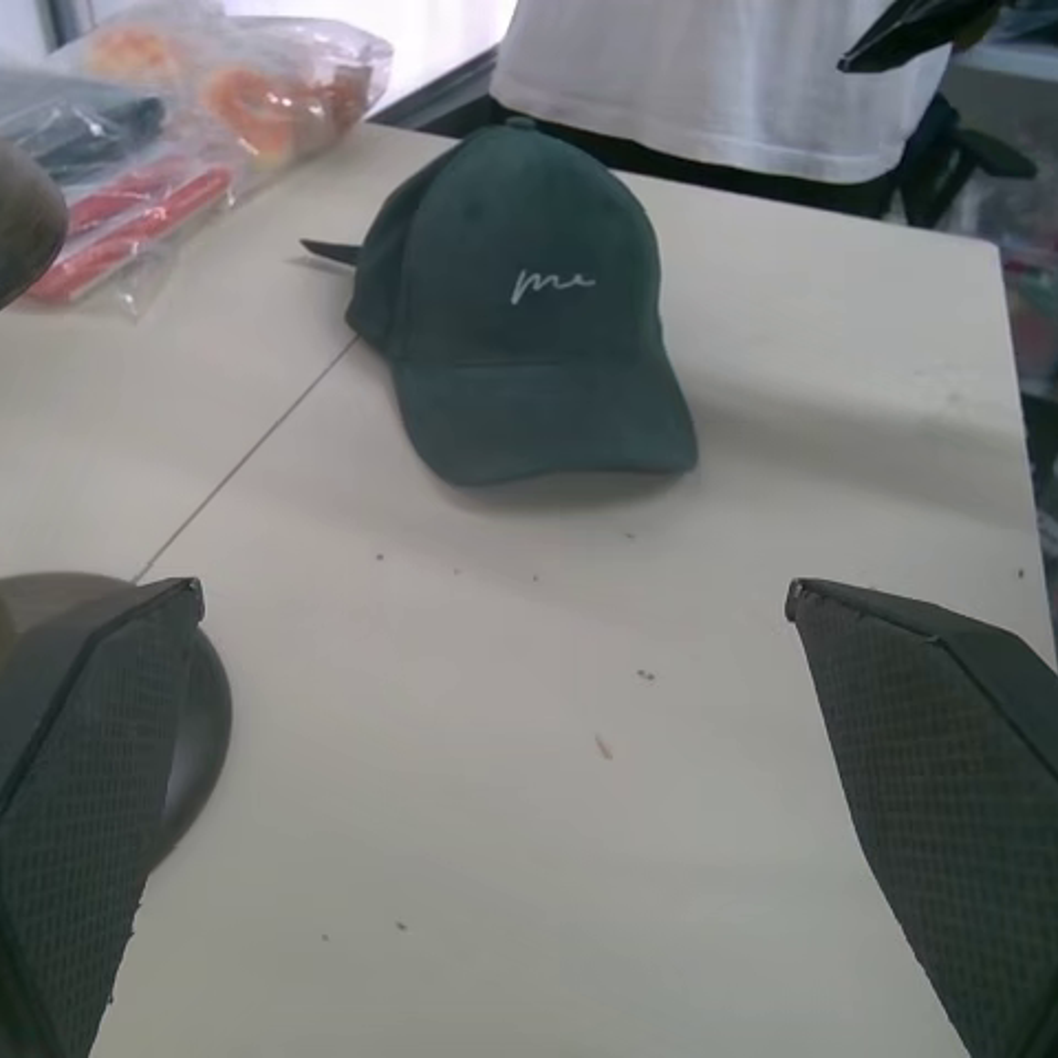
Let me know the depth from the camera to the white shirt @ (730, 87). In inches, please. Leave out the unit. 29.6
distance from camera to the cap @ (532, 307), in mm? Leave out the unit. 448
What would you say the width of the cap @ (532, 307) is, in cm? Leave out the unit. 16.7
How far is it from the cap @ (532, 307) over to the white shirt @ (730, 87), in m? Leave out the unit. 0.464
